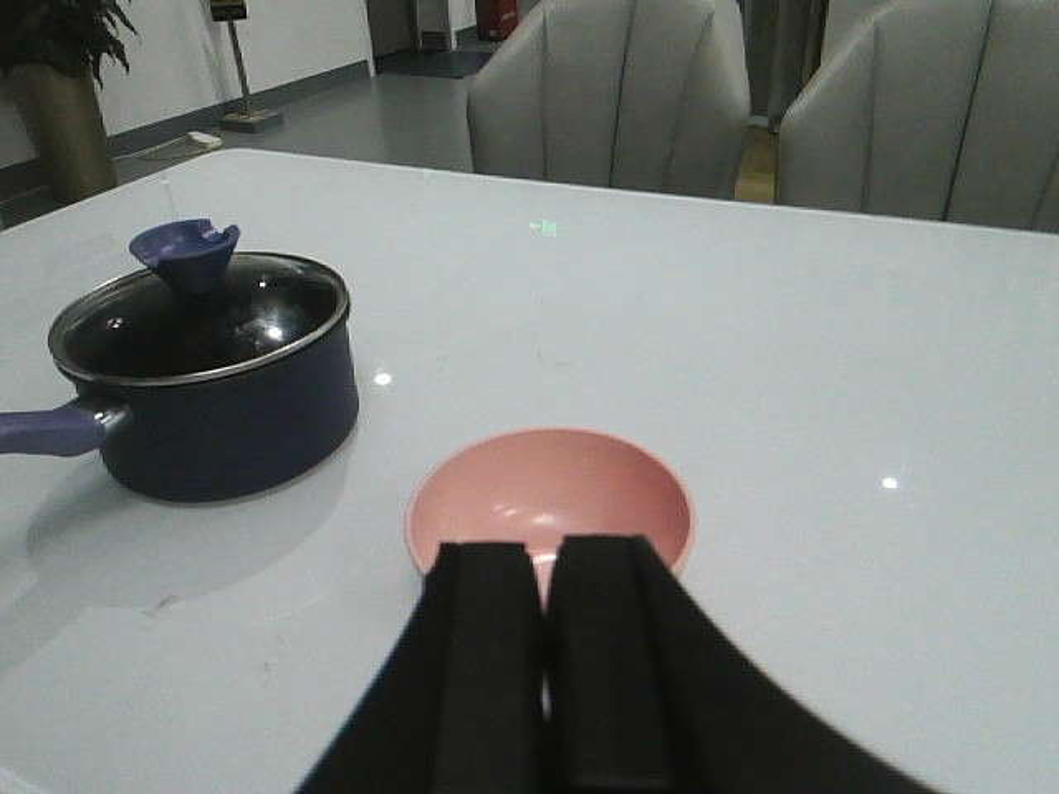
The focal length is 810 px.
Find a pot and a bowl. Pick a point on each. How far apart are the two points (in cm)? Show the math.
Pot: pixel (207, 363), depth ≈ 44.6 cm
Bowl: pixel (535, 487), depth ≈ 44.0 cm
Offset across the image ≈ 19.1 cm
Depth offset = 44.6 − 44.0 = 0.6 cm
Distance = √(offset across the image² + depth offset²) = √(19.1² + 0.6²) = 19.1 cm
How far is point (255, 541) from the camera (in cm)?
45.3
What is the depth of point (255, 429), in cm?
46.2
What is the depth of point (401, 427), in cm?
54.3
